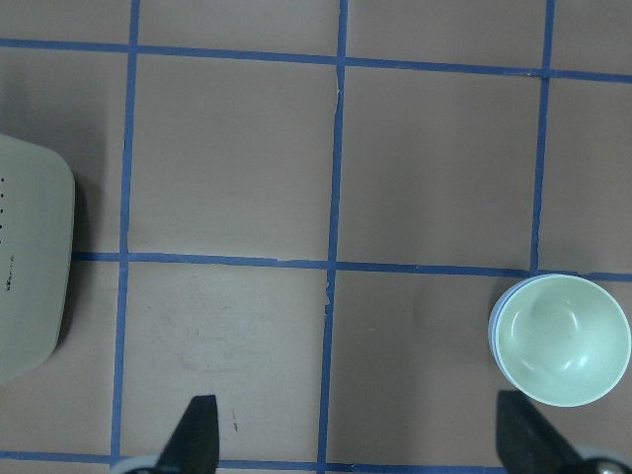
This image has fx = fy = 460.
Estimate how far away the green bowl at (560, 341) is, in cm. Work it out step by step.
True size ≈ 13.8 cm
Edges: (560, 275), (560, 406)
Size in the image = 406 − 275 = 131 px
Depth = focal length × true size / size in the image = 460 × 13.8 / 131 = 48.5 cm
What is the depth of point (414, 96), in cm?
53.6
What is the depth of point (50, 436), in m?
0.523
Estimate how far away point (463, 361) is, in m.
0.546
